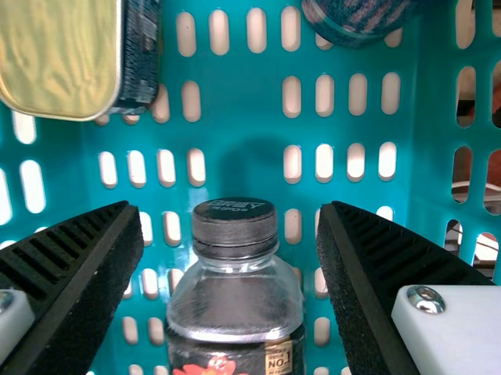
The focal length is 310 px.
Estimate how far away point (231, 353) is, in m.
0.12
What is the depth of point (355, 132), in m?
0.17
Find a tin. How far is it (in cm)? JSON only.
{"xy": [79, 60], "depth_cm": 12.0}
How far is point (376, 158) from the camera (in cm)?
17.2
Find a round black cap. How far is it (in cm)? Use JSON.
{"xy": [232, 228], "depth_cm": 12.6}
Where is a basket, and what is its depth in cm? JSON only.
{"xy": [233, 152], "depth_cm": 17.5}
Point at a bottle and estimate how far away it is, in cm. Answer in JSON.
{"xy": [236, 305], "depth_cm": 12.8}
